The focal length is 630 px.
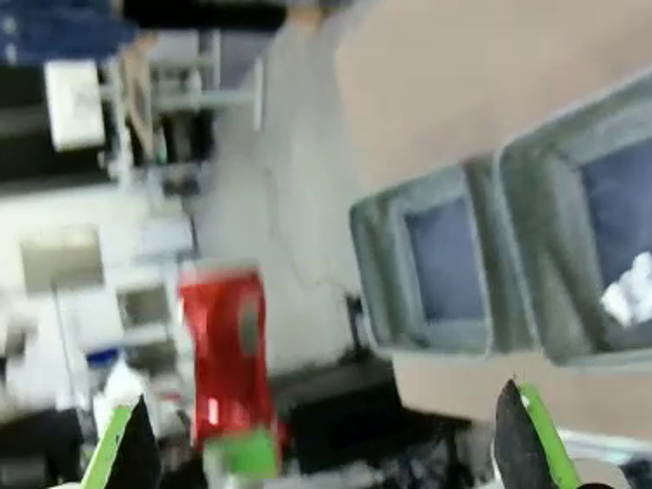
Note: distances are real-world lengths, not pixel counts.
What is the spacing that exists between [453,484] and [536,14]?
7.851ft

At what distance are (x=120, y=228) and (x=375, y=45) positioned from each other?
5737mm

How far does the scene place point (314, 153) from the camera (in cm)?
338.5

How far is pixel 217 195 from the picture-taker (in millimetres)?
5331

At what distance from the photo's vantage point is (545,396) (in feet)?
2.282

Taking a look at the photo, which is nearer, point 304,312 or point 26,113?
point 304,312

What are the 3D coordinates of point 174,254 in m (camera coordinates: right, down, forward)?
(-1.549, 0.098, 6.404)

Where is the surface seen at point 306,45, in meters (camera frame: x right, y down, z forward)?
(-0.099, -1.057, 3.288)

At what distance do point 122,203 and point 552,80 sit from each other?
612.2 centimetres

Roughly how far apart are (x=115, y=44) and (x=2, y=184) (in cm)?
419.2

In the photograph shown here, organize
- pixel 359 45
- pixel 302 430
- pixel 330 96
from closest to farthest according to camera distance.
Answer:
1. pixel 359 45
2. pixel 302 430
3. pixel 330 96

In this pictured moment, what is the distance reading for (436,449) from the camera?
98.38 inches

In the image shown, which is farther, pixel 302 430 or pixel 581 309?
pixel 302 430

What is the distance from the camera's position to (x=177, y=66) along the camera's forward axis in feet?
16.908

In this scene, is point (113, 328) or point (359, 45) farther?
point (113, 328)

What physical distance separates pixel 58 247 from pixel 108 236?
1.728ft

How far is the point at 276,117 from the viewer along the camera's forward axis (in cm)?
385.1

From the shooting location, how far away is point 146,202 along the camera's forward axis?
6.379m

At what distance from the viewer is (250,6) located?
281.6 centimetres

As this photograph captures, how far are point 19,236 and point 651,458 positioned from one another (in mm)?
6179

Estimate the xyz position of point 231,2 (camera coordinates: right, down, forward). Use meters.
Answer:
(-0.425, -1.114, 2.771)

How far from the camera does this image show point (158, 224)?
6.382m

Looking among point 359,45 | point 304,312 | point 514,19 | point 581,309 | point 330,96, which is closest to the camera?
point 581,309
